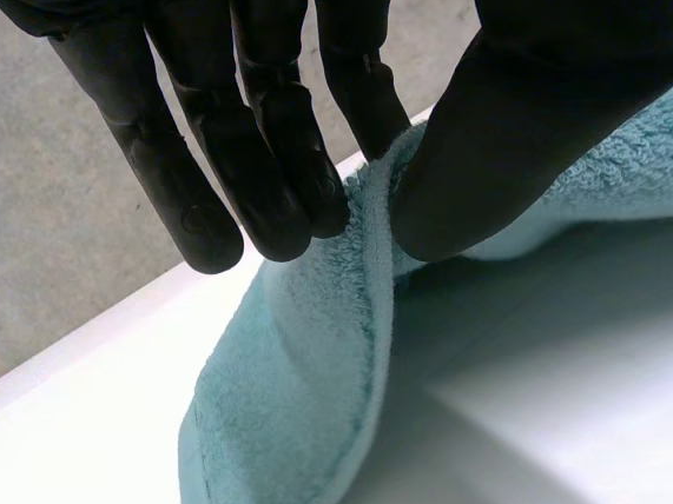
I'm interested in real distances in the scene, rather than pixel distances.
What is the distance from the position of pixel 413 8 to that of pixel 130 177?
1.714 ft

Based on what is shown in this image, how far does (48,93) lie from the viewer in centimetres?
58.9

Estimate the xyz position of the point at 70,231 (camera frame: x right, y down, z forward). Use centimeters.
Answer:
(-36.2, -2.8, 62.5)

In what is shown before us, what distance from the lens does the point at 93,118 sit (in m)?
0.613

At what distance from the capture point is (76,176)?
61.7cm

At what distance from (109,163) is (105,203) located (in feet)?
0.180

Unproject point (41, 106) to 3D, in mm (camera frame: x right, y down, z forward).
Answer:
(-375, -186, 588)

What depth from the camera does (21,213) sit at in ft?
1.967

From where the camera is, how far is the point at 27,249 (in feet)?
1.996

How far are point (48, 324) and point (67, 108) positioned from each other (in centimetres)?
29.3

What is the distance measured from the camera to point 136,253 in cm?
66.3

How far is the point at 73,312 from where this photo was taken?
0.644 metres

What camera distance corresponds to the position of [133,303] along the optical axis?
24.49 inches

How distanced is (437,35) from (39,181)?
0.654 m

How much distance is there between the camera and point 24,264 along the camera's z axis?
610mm

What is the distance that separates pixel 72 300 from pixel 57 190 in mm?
154

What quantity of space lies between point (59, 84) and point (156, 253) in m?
0.250

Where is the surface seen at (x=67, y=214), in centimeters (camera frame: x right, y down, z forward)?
(-36.3, -5.0, 62.1)
